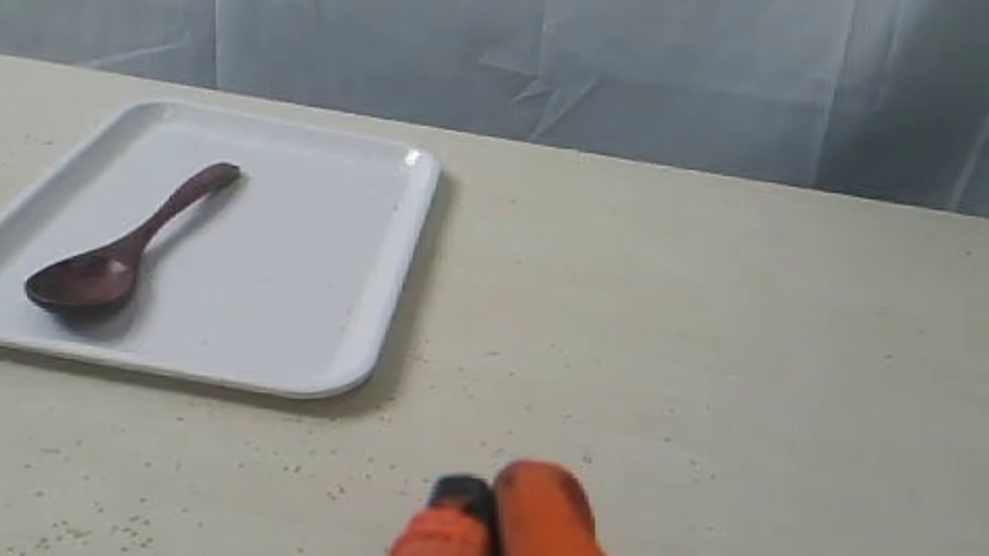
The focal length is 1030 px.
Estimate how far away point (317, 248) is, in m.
0.528
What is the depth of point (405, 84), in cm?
79.8
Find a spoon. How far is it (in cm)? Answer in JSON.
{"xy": [124, 244], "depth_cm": 48.5}
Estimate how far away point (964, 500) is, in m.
0.436
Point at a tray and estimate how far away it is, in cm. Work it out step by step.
Pixel: (311, 282)
Endpoints: (5, 208), (406, 280)
Apparent size = sqrt((406 - 5)^2 + (280 - 208)^2) = 407 px
Real size: about 19.5 cm
Depth = focal length * real size / apparent size = 1030 * 19.5 / 407 = 49.3 cm
